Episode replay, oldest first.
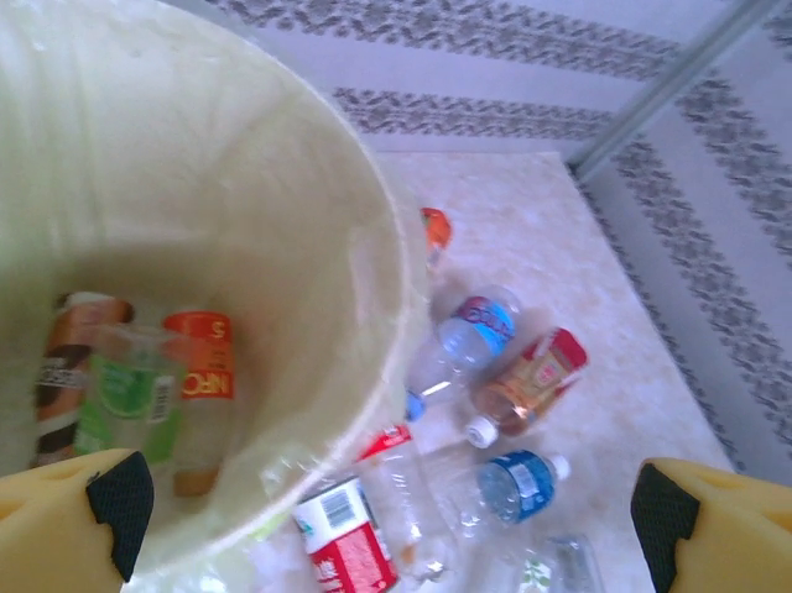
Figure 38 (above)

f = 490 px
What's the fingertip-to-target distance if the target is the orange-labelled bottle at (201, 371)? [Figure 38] 0.337 m
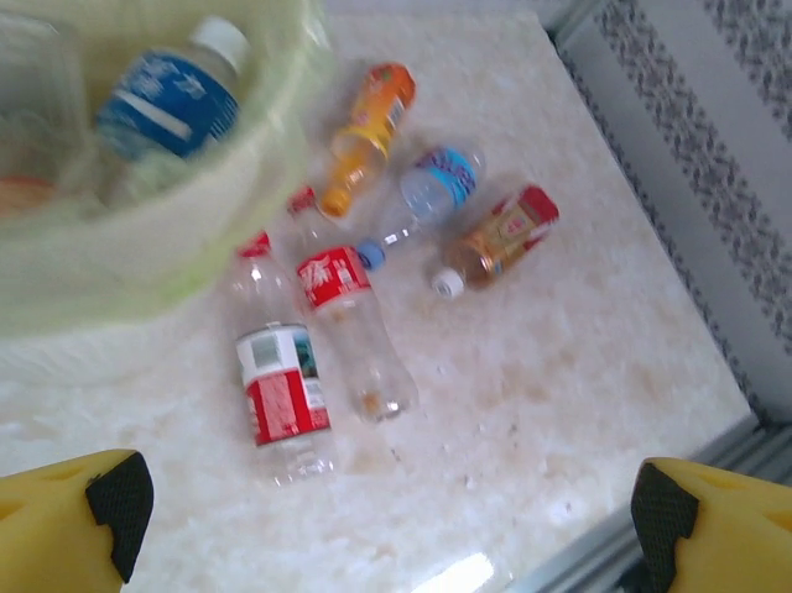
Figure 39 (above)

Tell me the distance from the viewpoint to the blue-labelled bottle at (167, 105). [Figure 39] 0.234 m
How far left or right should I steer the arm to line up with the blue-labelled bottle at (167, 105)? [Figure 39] left 0.109 m
